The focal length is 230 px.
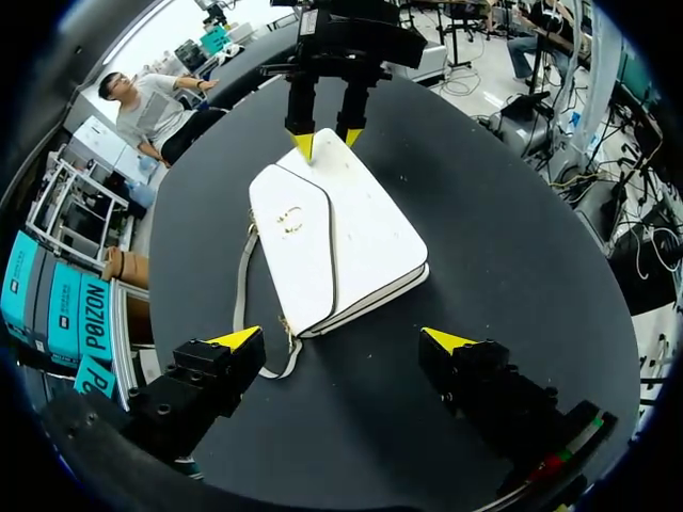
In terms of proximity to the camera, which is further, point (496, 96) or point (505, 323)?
point (496, 96)

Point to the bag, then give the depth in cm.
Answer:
[352,236], 18.3 cm

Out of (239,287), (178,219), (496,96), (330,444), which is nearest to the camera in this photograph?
(330,444)

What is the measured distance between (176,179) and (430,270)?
0.661 meters

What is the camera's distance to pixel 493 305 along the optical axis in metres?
0.175

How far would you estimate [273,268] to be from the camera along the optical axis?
20.7 centimetres

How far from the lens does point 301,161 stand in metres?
0.240

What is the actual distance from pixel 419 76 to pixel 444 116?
1.643 metres

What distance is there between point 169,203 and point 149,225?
2.894 meters

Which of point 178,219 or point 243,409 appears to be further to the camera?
point 178,219

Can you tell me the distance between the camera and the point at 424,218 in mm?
227

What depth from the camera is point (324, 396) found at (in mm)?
198

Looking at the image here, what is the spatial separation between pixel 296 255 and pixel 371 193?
0.086 meters

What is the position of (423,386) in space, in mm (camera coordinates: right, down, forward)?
(76, 123, 173)

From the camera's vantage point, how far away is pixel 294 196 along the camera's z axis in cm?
22.2

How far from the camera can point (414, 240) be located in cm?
16.4

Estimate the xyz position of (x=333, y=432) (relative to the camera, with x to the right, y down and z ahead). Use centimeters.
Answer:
(-0.8, 18.5, 18.0)

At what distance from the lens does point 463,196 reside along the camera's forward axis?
21.9 cm
